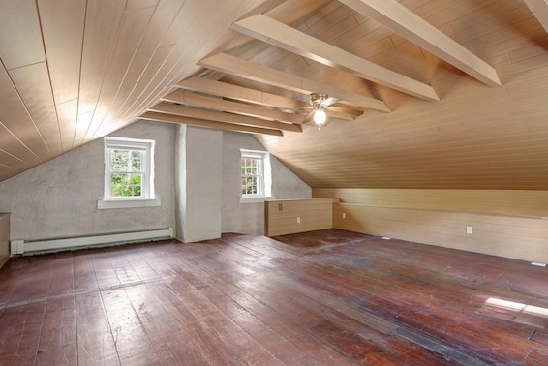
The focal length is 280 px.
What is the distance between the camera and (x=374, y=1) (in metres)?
1.61

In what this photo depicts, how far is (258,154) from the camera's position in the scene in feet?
21.3

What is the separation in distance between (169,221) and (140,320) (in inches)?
126

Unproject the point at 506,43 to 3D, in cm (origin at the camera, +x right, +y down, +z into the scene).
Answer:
(198, -119, 232)

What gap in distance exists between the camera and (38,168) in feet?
14.0

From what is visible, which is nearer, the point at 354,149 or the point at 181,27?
the point at 181,27

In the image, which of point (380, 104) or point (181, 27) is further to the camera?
point (380, 104)

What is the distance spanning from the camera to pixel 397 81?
8.91 ft

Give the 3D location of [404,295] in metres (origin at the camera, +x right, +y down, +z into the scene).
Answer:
(1.29, 1.12, 2.70)

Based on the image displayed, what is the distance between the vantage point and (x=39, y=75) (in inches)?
38.0

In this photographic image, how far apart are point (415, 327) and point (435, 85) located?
2500 millimetres

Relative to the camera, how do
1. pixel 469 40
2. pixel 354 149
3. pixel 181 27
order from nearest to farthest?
pixel 181 27, pixel 469 40, pixel 354 149

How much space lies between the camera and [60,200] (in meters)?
4.38

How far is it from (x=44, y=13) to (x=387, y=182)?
224 inches

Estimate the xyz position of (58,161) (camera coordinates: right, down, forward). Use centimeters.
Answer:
(-322, -32, 439)

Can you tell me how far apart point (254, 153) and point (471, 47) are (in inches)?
180

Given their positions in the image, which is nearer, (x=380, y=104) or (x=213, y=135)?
(x=380, y=104)

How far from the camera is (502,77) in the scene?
8.56 ft

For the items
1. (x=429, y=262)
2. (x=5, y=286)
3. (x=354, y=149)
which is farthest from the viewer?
(x=354, y=149)

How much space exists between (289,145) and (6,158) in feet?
14.0

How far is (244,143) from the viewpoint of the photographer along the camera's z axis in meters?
6.15

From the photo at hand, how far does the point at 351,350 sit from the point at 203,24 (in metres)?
2.02

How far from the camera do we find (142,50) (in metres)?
1.13
